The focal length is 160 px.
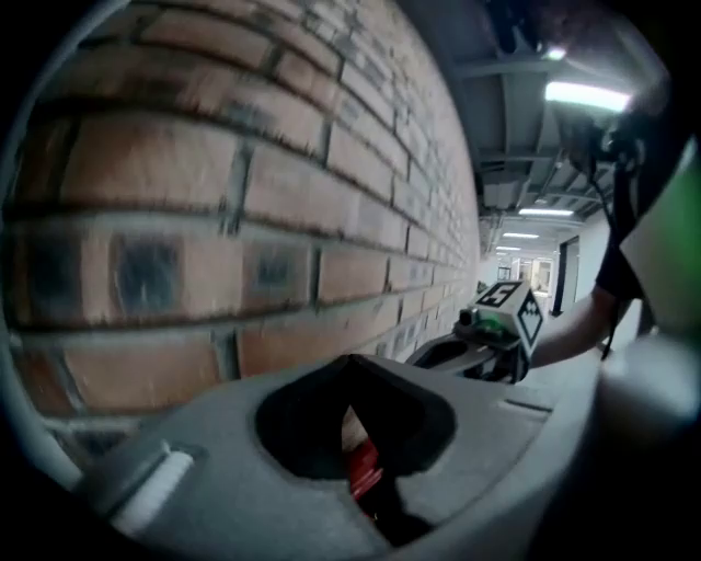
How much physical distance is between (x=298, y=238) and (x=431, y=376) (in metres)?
0.122

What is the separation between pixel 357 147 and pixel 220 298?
0.191 meters

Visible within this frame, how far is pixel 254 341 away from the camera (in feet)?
0.336

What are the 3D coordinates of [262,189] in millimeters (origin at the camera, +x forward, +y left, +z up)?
(96, 59, 57)

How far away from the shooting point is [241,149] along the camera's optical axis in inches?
3.14

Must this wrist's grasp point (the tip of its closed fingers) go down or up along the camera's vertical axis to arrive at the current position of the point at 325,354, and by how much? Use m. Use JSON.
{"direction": "down", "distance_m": 0.027}

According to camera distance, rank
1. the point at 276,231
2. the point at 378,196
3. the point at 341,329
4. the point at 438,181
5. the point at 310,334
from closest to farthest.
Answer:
the point at 276,231 → the point at 310,334 → the point at 341,329 → the point at 378,196 → the point at 438,181

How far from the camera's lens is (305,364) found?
0.136 meters

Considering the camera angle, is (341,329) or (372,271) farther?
(372,271)

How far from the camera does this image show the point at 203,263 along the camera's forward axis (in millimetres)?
76

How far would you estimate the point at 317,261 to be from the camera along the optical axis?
0.452 feet

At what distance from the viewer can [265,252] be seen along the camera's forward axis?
4.11 inches

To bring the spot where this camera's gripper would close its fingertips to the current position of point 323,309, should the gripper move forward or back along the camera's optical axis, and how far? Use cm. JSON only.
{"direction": "forward", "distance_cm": 3.8}

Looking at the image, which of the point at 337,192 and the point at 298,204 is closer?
the point at 298,204

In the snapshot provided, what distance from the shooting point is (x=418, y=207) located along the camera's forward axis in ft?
0.956

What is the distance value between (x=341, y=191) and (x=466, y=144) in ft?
6.620

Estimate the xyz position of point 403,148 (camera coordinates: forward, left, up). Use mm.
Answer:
(231, -90, 212)

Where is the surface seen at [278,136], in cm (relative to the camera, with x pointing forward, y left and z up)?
(9.5, 5.3, 10.2)

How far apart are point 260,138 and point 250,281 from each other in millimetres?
99

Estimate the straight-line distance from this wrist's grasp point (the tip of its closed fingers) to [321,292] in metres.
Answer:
0.061

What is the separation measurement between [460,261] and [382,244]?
85.0cm

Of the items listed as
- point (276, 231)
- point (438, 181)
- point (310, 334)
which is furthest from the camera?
point (438, 181)

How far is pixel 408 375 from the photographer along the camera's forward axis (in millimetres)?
70

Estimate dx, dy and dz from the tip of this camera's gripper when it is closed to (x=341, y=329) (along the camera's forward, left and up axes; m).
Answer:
(0.058, 0.017, -0.005)

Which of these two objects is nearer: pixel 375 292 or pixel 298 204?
pixel 298 204

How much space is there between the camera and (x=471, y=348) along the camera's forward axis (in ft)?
0.490
